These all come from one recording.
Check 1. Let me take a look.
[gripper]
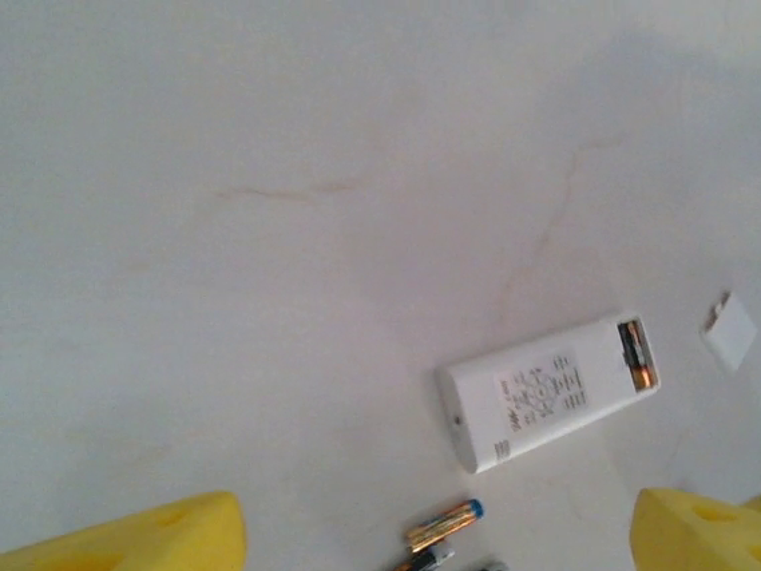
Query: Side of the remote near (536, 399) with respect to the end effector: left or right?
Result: Right.
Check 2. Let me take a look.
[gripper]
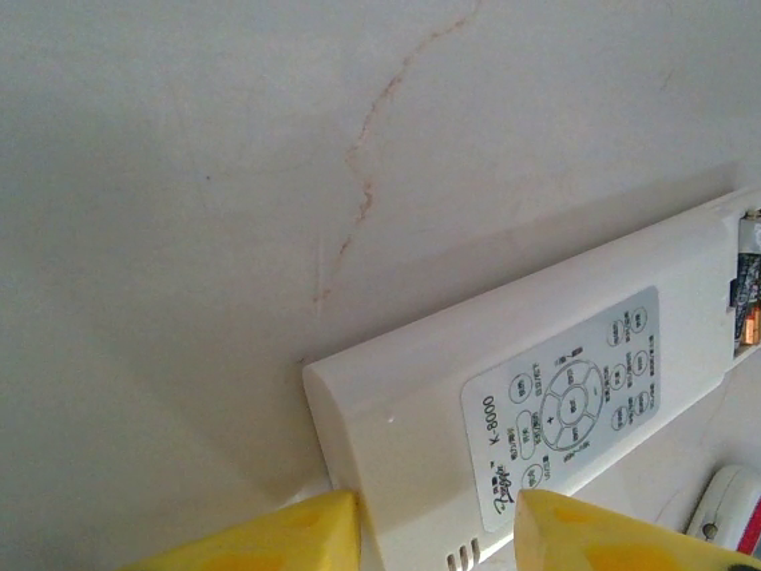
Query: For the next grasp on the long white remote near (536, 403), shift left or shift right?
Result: Right.
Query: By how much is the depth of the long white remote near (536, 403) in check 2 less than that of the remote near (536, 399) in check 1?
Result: 17.3 centimetres.
